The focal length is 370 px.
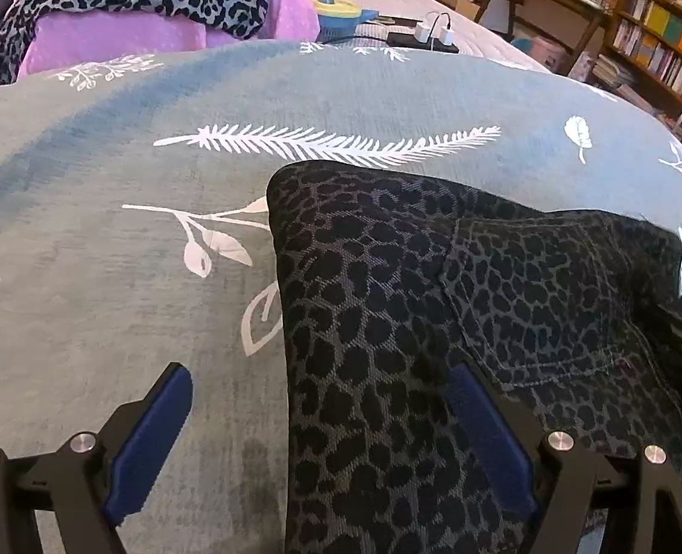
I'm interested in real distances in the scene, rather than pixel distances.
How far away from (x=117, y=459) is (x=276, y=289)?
14.1 cm

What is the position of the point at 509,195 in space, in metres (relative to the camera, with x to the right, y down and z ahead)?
(0.140, -0.066, 0.280)

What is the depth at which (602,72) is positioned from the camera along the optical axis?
5.366 feet

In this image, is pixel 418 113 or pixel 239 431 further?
pixel 418 113

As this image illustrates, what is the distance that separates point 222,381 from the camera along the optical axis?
16.3 centimetres

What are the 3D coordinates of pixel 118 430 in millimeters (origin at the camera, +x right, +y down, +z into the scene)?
(-53, 37, 72)

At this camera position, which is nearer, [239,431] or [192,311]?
[239,431]

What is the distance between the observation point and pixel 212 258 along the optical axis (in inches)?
7.99

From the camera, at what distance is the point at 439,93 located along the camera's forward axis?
344 mm

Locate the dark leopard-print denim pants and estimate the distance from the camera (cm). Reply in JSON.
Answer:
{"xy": [404, 349], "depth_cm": 12.4}

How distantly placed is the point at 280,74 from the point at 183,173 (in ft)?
0.508

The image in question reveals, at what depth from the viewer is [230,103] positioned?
11.32 inches

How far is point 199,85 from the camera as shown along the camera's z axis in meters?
0.289

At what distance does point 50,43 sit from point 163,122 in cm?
50.4

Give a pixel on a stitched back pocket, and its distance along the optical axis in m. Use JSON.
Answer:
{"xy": [536, 289], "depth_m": 0.164}

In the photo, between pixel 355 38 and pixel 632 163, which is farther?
pixel 355 38

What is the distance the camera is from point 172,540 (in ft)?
0.371

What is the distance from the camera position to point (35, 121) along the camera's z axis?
0.736 ft

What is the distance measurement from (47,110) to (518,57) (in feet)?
5.126
